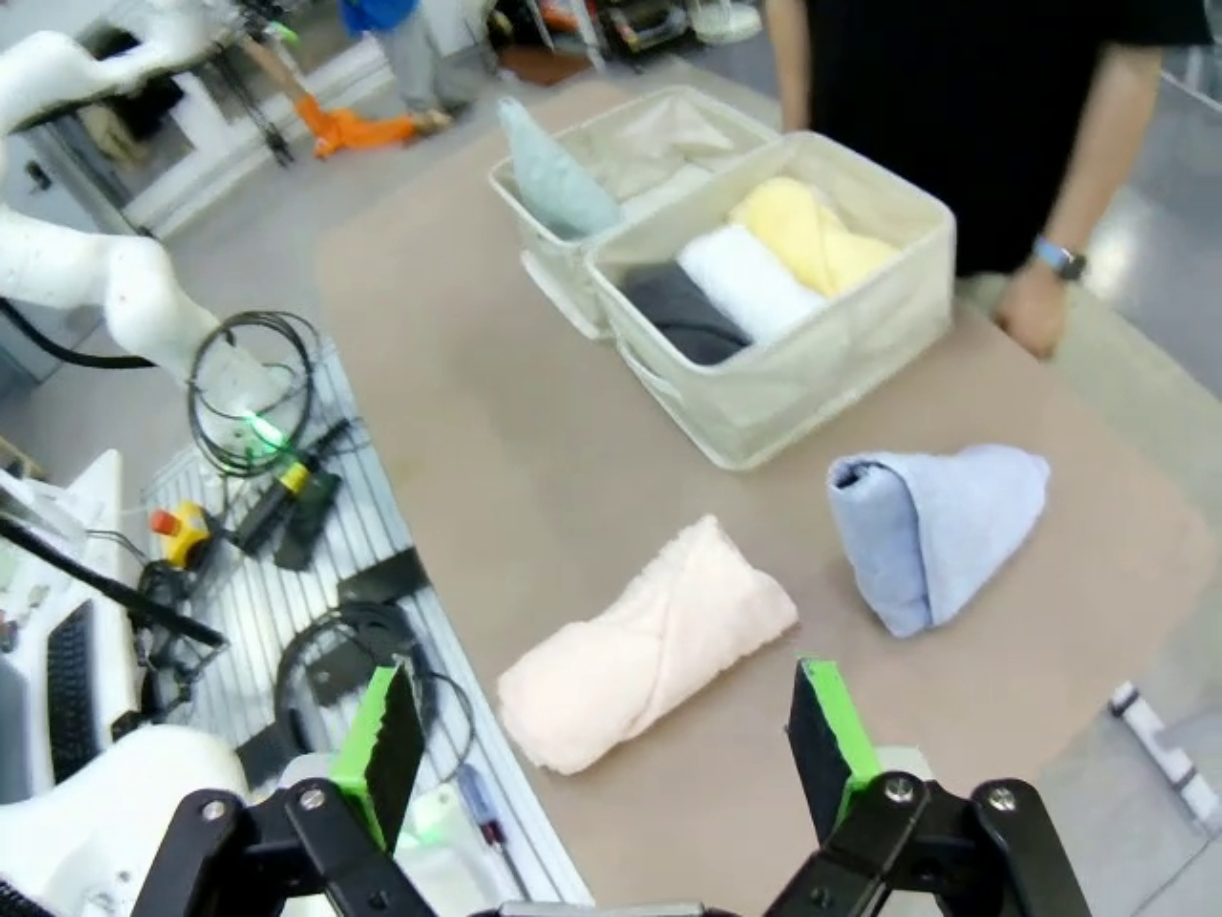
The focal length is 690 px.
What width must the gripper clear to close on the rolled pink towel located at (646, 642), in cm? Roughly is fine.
I'd estimate 9 cm.
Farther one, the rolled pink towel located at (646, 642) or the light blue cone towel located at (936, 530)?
My answer is the rolled pink towel.
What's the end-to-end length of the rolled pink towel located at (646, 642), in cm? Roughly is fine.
I'd say 21 cm.
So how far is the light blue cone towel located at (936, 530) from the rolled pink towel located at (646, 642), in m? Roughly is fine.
Roughly 0.21 m.
